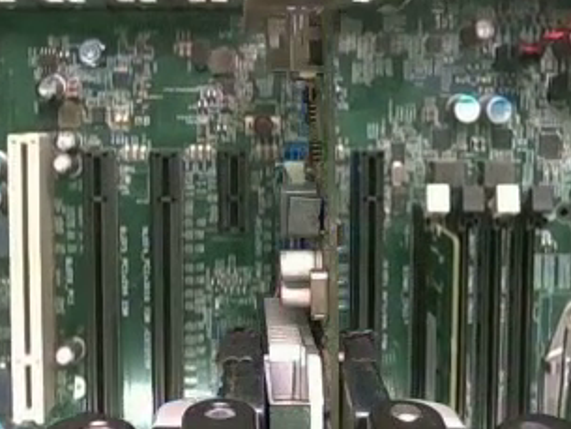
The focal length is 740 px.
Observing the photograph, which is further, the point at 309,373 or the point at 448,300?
the point at 448,300

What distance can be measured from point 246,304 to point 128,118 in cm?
6.8

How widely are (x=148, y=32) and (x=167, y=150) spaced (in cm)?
3.7

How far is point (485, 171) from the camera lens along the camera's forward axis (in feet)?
0.739

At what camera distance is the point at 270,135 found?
226 mm

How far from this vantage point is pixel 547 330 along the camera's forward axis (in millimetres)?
240

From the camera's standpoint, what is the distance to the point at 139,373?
0.766ft

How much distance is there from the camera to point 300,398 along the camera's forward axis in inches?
5.09

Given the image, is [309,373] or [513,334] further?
[513,334]

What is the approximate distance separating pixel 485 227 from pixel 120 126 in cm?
11.5

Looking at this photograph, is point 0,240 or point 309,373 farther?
point 0,240

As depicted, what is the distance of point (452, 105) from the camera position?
22.7 centimetres

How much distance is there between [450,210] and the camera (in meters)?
0.219

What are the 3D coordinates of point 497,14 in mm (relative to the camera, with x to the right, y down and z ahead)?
(65, -62, 224)

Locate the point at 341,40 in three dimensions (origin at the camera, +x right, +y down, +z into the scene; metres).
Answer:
(0.017, -0.054, 0.224)

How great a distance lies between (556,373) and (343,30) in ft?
0.412

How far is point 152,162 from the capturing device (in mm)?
216

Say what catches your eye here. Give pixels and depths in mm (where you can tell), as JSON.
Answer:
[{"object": "gpu", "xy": [294, 244]}, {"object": "green motherboard", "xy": [558, 188], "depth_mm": 234}]
